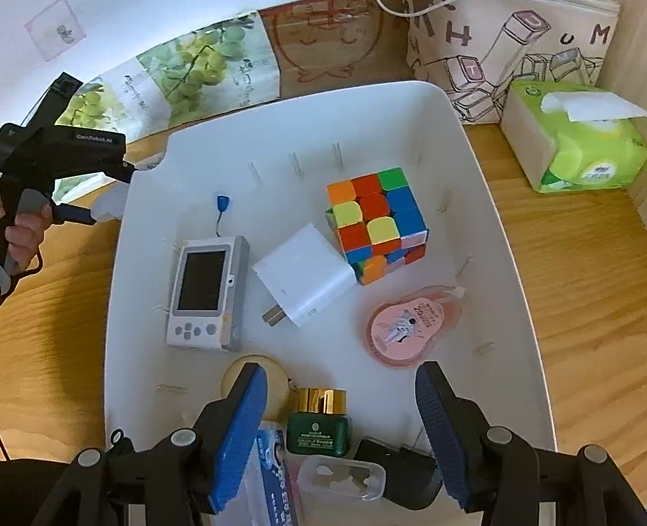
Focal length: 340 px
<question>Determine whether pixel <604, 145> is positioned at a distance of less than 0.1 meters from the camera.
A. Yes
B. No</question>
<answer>B</answer>
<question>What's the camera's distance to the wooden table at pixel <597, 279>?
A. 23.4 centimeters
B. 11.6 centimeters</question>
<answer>A</answer>
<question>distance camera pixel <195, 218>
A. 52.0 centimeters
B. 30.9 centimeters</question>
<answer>B</answer>
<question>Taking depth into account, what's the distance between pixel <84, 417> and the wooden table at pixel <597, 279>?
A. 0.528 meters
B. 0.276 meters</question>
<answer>A</answer>
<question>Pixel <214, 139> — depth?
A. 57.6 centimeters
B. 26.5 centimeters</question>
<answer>B</answer>
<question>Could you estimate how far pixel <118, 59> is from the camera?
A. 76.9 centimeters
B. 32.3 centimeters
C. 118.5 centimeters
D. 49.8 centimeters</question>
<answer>B</answer>
